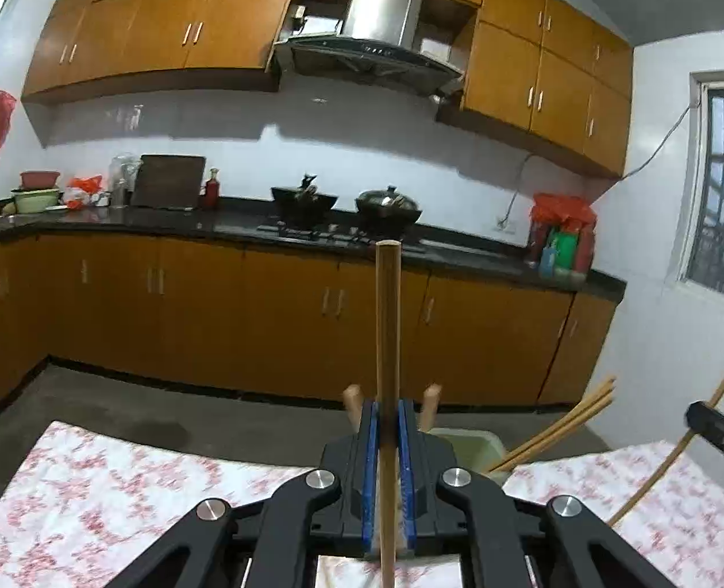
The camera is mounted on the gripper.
Please compute the straight-line distance between the spot at 677,241 and the spot at 622,348. Answer in cm. approx 68 cm
Find the distance between the spot at 672,399 and the camera. Answer in cm. The camera is 116 cm from the spot at 672,399.
Give me the depth of the spot at 150,190. Answer in cm. 165 cm or so.
Tell me how far into the scene the spot at 348,339 sits, measured from the camera. Answer in cm. Roughly 150 cm.
